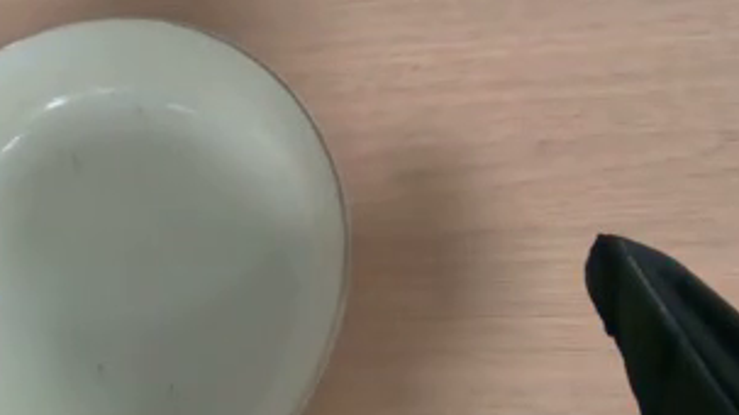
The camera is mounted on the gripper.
- Work out how far pixel <452, 106> is from the camera's viewpoint. I need it in centimetres. Just the number.
= 25.2
- How far does pixel <489, 218> lie from the point of view of this shot in centimetres? Just the number.
= 23.4
- Compute the depth of pixel <137, 37> in camera coordinates. I need it in centimetres. Just the number.
= 23.6
- What's the spatial distance between pixel <489, 218> and pixel <452, 106> in centimetres? Just the number.
= 3.9
- From the camera, how far is pixel <730, 47> in centimetres? Just the number.
= 25.1
- Need depth of pixel <396, 74> from the camera. I need it in centimetres. Just the number.
= 25.9
- How much is the distance from pixel <176, 130> to pixel <396, 74> in centimetres? Just the number.
= 7.2
- Please report the distance between the lens and pixel <406, 15>. I need it in centimetres. Just the number.
= 26.9
